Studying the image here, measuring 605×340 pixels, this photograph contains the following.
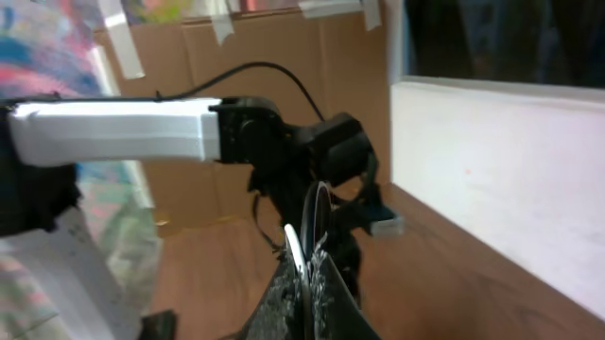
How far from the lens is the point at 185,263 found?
0.818m

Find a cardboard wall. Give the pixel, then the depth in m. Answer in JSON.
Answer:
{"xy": [285, 47], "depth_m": 0.886}

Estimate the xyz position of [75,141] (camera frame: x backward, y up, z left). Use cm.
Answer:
(-26.9, 2.4, 19.9)

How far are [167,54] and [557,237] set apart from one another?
973mm

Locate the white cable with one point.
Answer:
(294, 247)

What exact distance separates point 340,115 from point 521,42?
53.3cm

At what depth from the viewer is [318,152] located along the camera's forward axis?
0.321 m

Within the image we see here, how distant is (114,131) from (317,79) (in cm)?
74.3

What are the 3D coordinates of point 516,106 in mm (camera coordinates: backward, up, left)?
(-607, 124, -433)

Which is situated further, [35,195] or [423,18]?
[423,18]

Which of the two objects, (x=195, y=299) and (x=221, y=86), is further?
(x=221, y=86)

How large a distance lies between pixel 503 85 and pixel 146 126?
71.5 cm

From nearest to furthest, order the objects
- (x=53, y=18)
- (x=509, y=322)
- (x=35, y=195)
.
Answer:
1. (x=35, y=195)
2. (x=509, y=322)
3. (x=53, y=18)

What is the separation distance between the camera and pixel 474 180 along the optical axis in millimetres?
751

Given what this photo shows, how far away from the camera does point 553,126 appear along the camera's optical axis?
0.546 m

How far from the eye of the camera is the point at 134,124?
0.899ft

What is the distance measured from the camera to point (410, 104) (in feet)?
3.081

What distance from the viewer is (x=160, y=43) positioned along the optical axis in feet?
2.619

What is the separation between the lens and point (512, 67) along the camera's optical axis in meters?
0.645
